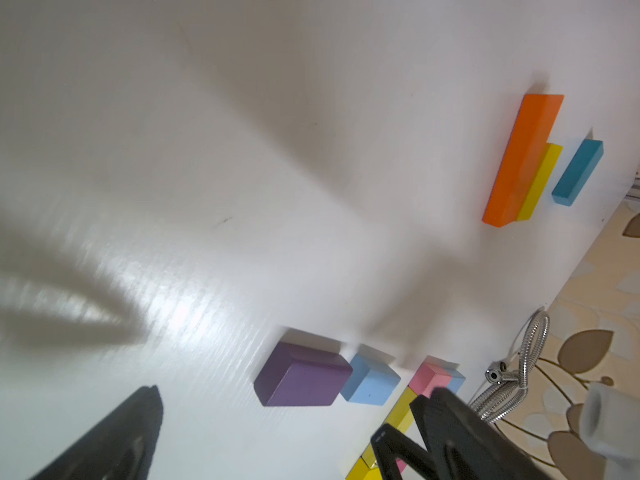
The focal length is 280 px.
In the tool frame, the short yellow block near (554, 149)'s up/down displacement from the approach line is 0.053 m up.
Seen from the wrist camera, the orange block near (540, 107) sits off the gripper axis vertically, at 0.083 m up.
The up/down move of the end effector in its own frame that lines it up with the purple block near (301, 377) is 0.040 m down.
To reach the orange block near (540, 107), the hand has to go right.
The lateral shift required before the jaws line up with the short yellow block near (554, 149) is 0.208 m to the right.
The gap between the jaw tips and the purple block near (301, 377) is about 0.058 m.
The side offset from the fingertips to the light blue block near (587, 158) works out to 0.302 m to the right.
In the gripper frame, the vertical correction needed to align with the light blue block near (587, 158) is 0.035 m up.
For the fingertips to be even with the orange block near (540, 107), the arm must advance 0.141 m.
